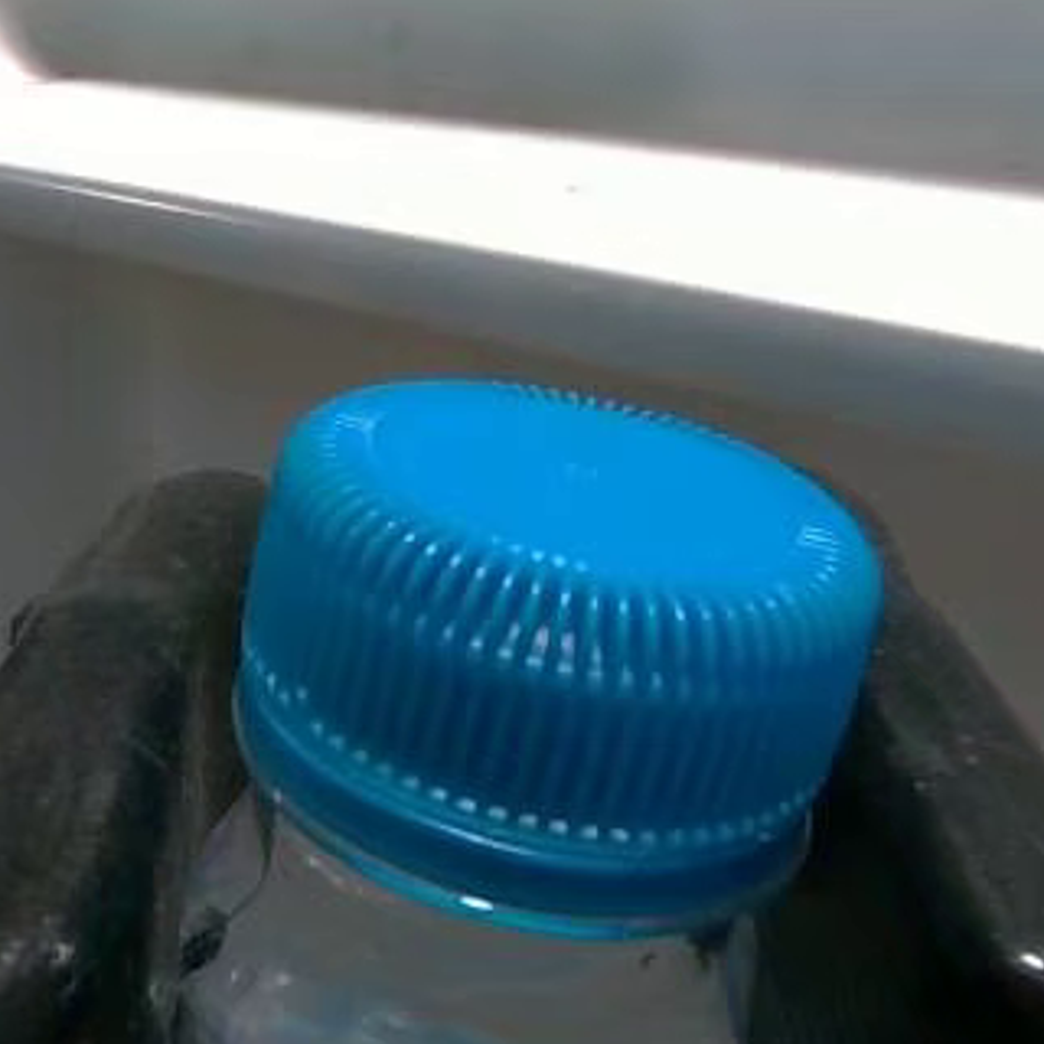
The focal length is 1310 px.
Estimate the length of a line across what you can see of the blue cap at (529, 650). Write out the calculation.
True span: about 3.1 cm
Edges: (249, 585), (842, 724)
Span in the image = sqrt((842 - 249)^2 + (724 - 585)^2) = 609 px
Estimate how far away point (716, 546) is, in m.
0.06
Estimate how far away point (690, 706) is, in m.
0.06
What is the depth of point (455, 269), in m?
0.14
